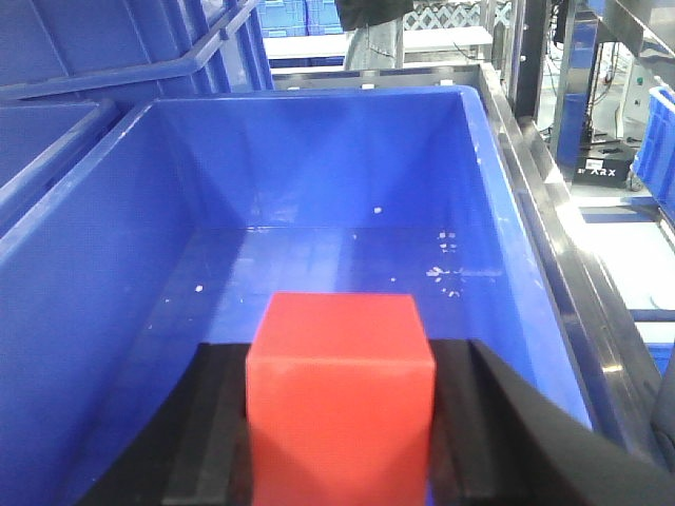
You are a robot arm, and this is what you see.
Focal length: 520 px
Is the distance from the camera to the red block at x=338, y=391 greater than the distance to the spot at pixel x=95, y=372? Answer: No
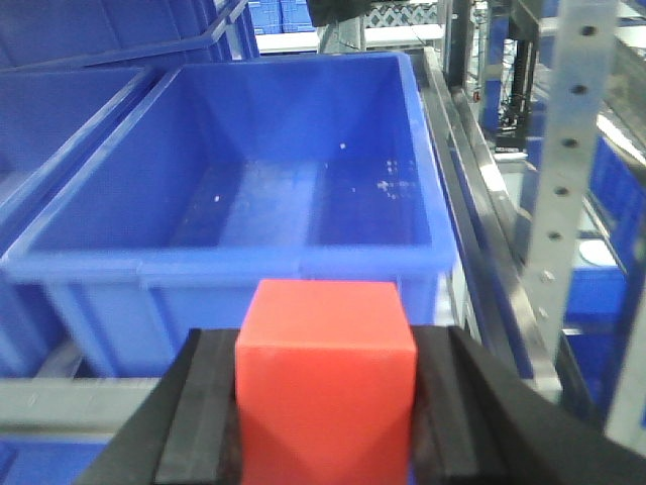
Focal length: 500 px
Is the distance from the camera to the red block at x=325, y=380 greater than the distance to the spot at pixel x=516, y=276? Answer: No
